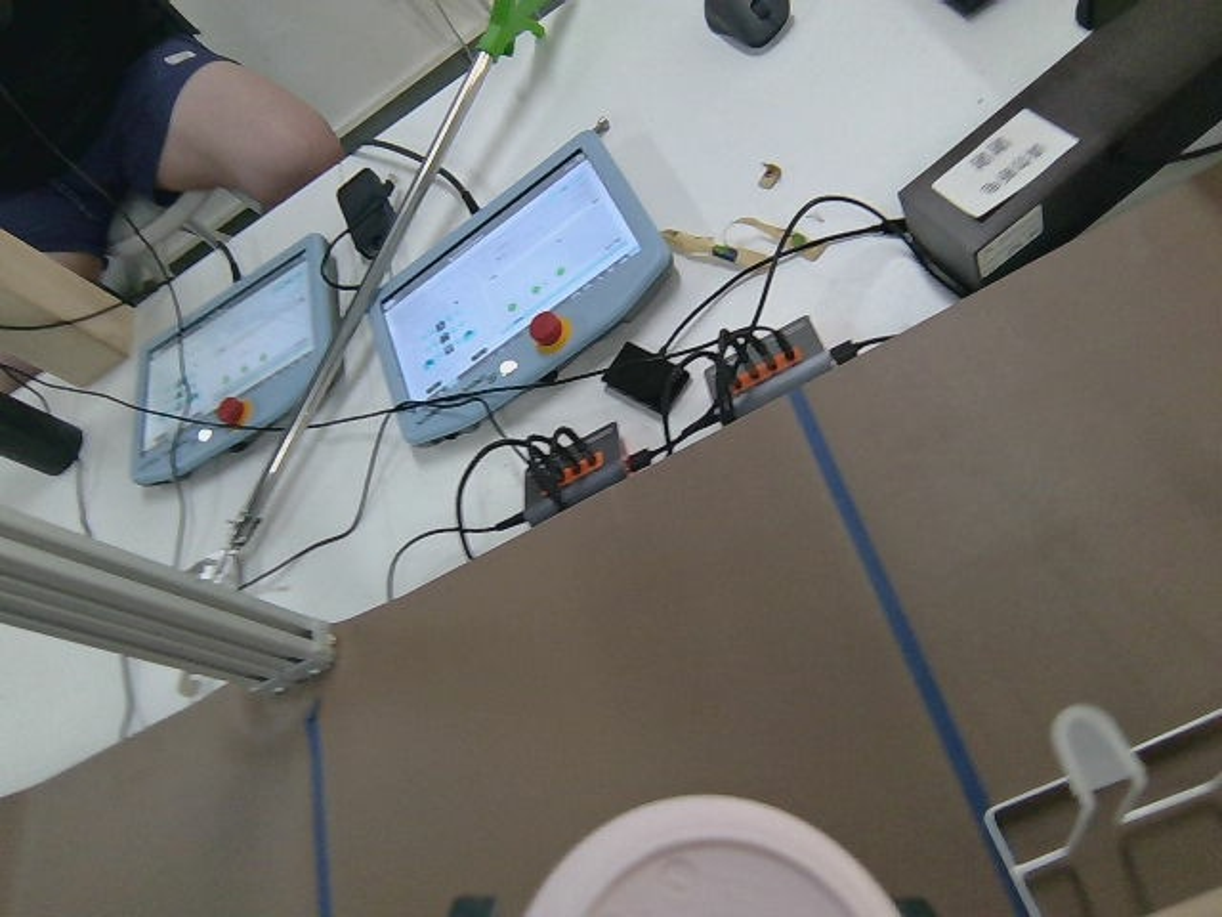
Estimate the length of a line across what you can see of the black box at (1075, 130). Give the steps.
Real span ≈ 10.2 cm
Edge pixels: (1036, 80), (1126, 194)
Span in the image = √((1126 − 1036)² + (194 − 80)²) = 145 px
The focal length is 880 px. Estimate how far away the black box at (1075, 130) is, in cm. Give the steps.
Depth = focal length × real span / span in the image = 880 × 10.2 / 145 = 61.9 cm
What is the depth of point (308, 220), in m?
1.018
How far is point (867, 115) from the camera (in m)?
0.758
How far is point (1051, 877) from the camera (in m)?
0.393
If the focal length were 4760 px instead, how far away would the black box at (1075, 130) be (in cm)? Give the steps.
Depth = focal length × real span / span in the image = 4760 × 10.2 / 145 = 334.8 cm
